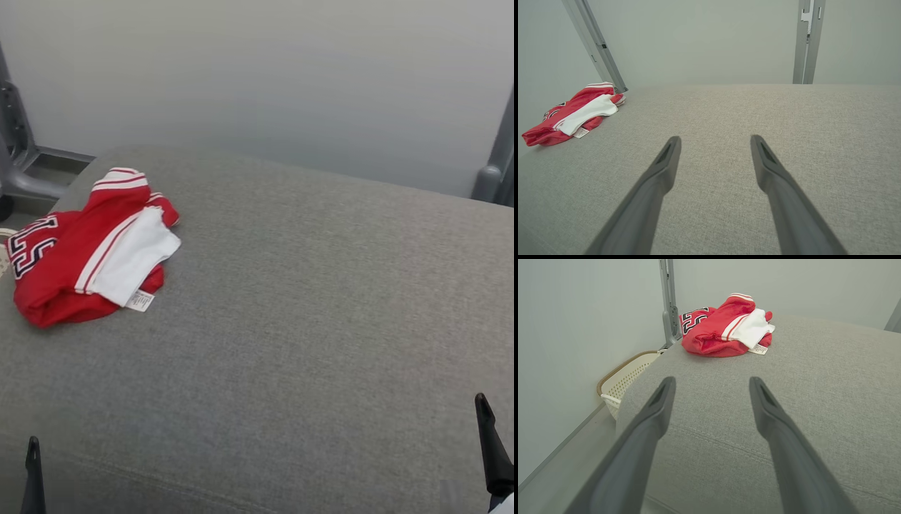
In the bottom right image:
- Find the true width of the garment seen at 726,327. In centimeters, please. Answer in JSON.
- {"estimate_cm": 19.6}
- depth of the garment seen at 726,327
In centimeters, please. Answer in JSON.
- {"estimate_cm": 35.7}
